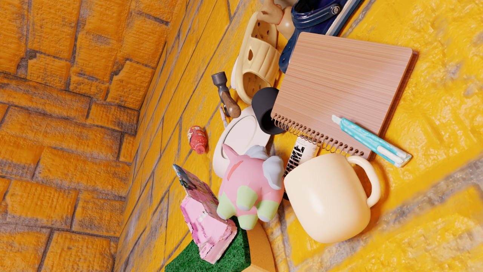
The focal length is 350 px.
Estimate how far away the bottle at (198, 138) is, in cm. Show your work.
Edge pixels: (193, 125), (201, 154)
Physical span parallel to the image plane: about 10.1 cm
Span in the image = sqrt((201 - 193)^2 + (154 - 125)^2) = 30 px
Depth = focal length * physical span / span in the image = 350 * 10.1 / 30 = 117.8 cm
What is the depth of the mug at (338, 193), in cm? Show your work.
Edge pixels: (284, 188), (381, 188)
Physical span parallel to the image plane: about 12.8 cm
Span in the image = 381 - 284 = 97 px
Depth = focal length * physical span / span in the image = 350 * 12.8 / 97 = 46.2 cm
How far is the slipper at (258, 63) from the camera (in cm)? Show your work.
Edge pixels: (272, 24), (245, 103)
Physical span parallel to the image plane: about 19.5 cm
Span in the image = sqrt((272 - 245)^2 + (103 - 24)^2) = 83 px
Depth = focal length * physical span / span in the image = 350 * 19.5 / 83 = 82.2 cm
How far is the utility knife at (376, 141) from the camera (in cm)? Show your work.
Edge pixels: (332, 119), (407, 162)
Physical span parallel to the image plane: about 11.6 cm
Span in the image = sqrt((407 - 332)^2 + (162 - 119)^2) = 86 px
Depth = focal length * physical span / span in the image = 350 * 11.6 / 86 = 47.2 cm
